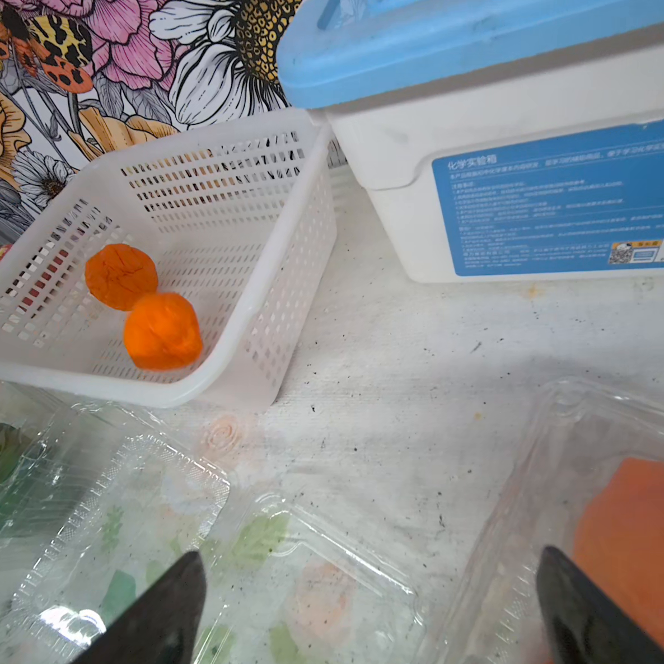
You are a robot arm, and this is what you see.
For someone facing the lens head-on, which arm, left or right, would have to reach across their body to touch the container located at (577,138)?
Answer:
Right.
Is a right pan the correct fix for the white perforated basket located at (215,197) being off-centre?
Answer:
No.
